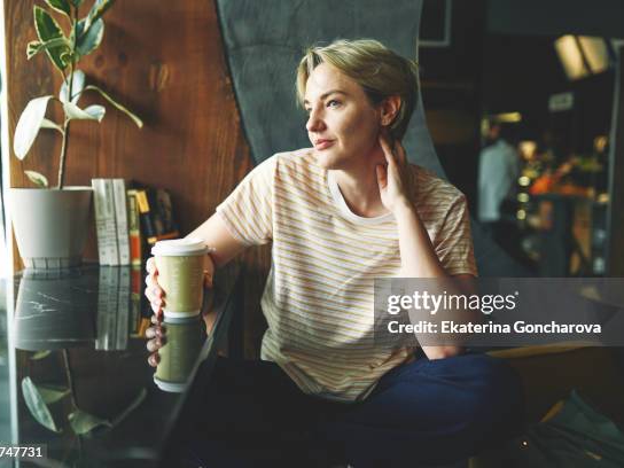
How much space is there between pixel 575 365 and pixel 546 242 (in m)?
3.18

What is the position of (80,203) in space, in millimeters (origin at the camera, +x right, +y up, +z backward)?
(-664, 87, -1693)

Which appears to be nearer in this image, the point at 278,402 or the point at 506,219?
the point at 278,402

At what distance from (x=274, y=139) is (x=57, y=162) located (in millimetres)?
686

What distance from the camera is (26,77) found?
182 cm

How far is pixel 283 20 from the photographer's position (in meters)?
1.81

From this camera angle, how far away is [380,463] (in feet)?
4.20

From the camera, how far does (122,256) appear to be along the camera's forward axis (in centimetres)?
174

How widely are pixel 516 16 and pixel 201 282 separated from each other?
1662mm

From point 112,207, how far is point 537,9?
1.67 meters

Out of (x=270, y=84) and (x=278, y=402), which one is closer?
(x=278, y=402)

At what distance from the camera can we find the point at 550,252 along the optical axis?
4.52 metres

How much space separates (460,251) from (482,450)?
0.44 m

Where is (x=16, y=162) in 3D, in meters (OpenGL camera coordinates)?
(-0.93, 0.22, -1.85)

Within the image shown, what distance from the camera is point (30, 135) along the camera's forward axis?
5.23 feet

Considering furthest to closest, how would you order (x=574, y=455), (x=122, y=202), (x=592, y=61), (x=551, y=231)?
(x=551, y=231)
(x=592, y=61)
(x=122, y=202)
(x=574, y=455)

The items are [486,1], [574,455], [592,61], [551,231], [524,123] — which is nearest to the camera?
[574,455]

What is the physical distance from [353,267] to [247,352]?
2.14ft

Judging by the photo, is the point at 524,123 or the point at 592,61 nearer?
the point at 592,61

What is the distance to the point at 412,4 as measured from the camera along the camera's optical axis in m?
1.81

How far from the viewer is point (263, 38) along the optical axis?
1.82m

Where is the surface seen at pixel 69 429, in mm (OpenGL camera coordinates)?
(-288, -232, -701)

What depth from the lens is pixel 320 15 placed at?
5.91 ft
